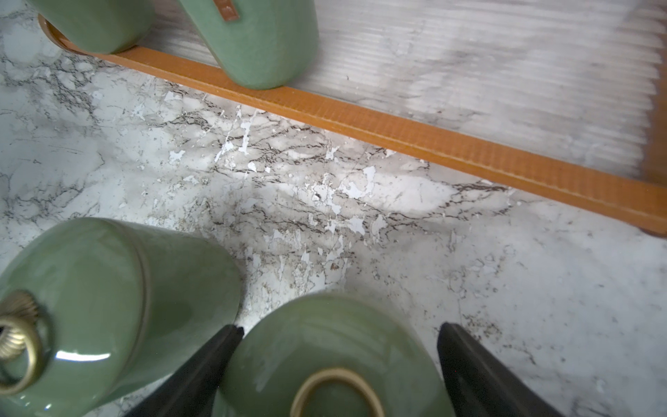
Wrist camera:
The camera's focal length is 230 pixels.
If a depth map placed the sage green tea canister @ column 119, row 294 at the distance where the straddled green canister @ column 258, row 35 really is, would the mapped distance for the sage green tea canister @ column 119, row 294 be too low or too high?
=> too high
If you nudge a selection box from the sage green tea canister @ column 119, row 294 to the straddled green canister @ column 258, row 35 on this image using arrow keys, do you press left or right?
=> right
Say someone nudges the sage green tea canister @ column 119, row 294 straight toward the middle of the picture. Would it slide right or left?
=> right
